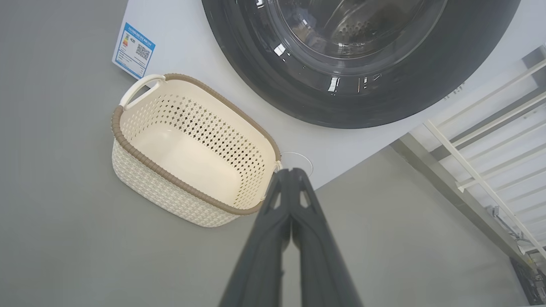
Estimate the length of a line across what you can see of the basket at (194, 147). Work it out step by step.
Physical size ≈ 23.8 cm
Opposite edges: (156, 204), (226, 100)
Size in pixels = √((226 - 156)² + (204 - 100)²) = 125 px
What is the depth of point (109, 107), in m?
0.487
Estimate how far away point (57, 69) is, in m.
0.458
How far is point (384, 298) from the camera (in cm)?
68.6
